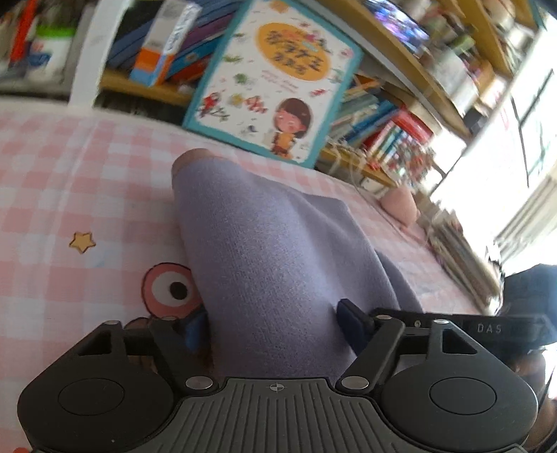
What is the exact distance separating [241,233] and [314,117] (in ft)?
1.246

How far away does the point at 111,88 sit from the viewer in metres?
0.307

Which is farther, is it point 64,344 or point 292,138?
point 292,138

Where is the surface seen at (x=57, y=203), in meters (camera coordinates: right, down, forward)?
(-0.178, -0.021, 0.159)

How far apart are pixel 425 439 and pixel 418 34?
0.632m

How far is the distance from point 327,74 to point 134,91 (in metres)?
0.330

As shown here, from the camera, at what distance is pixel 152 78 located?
32.6cm

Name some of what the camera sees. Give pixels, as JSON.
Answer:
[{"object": "lavender garment", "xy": [262, 244]}]

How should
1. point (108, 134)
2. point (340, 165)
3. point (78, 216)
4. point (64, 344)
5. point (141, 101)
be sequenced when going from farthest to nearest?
point (340, 165)
point (141, 101)
point (108, 134)
point (78, 216)
point (64, 344)

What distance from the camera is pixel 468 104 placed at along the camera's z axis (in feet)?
1.766

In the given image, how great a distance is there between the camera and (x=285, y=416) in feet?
0.157

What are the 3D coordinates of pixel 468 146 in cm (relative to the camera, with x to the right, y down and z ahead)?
(60.8, -26.7, 66.6)

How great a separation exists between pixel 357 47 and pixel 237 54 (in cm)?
24.4

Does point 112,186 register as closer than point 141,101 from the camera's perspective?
Yes

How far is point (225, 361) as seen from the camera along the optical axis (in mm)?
107

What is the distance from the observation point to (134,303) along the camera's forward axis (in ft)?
0.477

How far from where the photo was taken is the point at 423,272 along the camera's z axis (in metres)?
0.446

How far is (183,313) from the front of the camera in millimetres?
161
